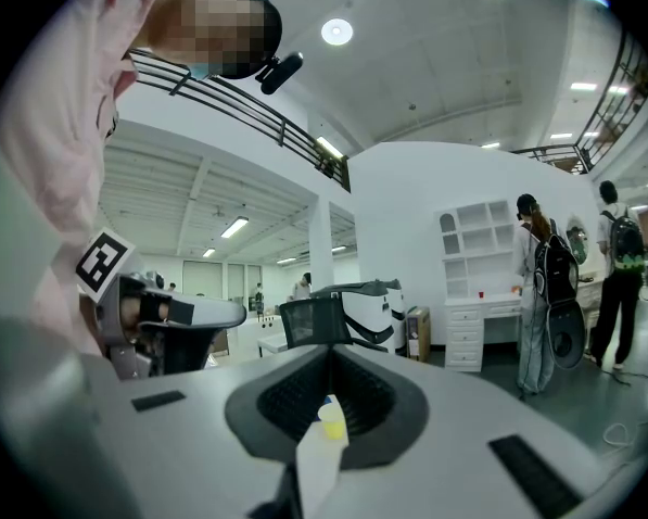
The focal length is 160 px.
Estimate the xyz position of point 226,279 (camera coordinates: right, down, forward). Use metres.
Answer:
(-3.347, 0.671, 5.130)

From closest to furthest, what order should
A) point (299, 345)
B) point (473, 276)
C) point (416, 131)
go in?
point (299, 345) < point (473, 276) < point (416, 131)

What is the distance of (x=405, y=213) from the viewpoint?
2.24 metres

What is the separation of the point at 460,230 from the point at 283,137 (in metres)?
2.72

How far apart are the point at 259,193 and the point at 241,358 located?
3012 mm

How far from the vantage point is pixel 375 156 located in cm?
268.6

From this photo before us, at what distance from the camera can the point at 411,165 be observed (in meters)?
2.21

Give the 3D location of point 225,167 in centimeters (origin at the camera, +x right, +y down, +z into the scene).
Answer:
(-126.9, -117.3, 177.3)

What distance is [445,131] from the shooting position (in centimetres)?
381.1

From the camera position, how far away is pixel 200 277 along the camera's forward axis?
4.86m

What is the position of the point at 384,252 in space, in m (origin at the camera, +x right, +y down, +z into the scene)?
(0.942, -0.113, 2.430)

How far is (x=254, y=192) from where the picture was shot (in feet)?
7.92

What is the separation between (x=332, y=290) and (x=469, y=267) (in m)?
1.65

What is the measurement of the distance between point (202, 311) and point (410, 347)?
1914 millimetres

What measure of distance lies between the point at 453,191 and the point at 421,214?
0.56 meters

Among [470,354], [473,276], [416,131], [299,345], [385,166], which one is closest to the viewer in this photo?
[299,345]

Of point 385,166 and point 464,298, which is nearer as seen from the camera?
point 464,298

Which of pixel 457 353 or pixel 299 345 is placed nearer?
pixel 299 345

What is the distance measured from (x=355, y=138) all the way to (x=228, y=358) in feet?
20.02

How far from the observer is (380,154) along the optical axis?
2.61 metres

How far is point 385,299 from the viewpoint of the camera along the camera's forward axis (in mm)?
1326

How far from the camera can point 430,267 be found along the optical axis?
1945 millimetres

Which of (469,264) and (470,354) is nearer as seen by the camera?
(470,354)
